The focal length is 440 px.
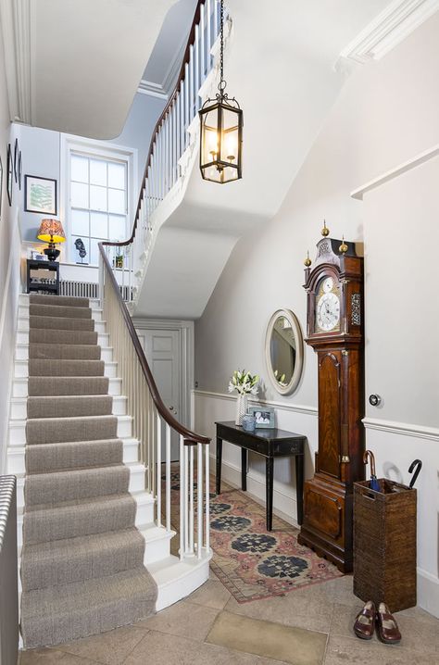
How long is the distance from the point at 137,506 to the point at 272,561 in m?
1.04

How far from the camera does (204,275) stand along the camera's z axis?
518 cm

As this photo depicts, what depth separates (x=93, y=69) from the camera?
8.84 feet

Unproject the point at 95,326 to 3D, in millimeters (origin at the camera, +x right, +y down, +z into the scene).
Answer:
(-1403, -68, 5047)

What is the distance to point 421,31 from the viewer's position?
2.75m

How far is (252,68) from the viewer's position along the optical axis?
292 cm

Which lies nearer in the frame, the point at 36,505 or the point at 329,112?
the point at 36,505

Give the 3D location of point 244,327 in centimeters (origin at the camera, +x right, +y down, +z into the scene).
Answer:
(28, -6, 494)

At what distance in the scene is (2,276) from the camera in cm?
308

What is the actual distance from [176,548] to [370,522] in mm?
1448

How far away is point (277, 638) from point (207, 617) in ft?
1.34

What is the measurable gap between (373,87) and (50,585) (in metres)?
3.81

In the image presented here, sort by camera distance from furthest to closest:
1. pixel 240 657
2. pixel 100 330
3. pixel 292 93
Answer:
pixel 100 330
pixel 292 93
pixel 240 657

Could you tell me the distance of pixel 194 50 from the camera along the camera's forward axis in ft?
11.8

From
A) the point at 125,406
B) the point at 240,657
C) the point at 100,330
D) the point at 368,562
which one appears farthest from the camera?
the point at 100,330

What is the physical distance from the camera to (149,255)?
15.5ft

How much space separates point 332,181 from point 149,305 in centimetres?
275

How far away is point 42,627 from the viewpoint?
2254 millimetres

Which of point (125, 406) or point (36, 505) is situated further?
point (125, 406)

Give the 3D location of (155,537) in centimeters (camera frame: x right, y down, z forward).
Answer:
(-42, 134, 289)

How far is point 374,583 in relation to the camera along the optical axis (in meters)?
2.52

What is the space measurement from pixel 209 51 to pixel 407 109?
4.46ft
